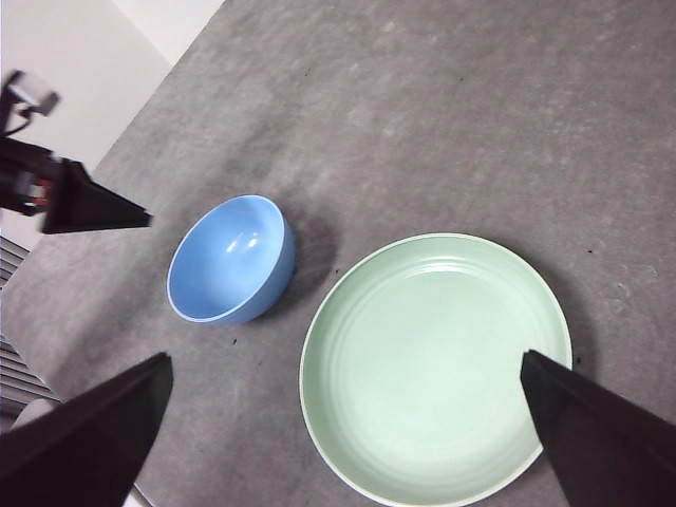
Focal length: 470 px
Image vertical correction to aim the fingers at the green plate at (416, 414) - down
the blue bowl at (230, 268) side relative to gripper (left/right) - left
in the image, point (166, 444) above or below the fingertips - below
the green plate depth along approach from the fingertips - 6.9 inches
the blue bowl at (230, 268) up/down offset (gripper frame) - 5.0 inches down
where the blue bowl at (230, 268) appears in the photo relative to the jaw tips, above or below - above
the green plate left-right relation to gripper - right
